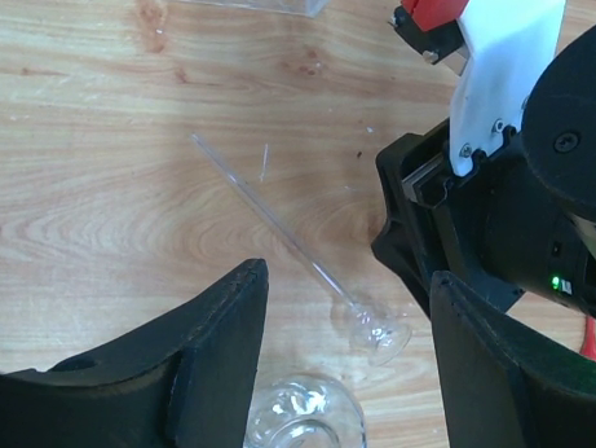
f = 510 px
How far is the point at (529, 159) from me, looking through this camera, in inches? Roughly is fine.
~4 inches
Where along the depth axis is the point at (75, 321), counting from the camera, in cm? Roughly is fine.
~28 centimeters
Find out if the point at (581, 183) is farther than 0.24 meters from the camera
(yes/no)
no
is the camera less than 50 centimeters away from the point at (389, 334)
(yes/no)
yes
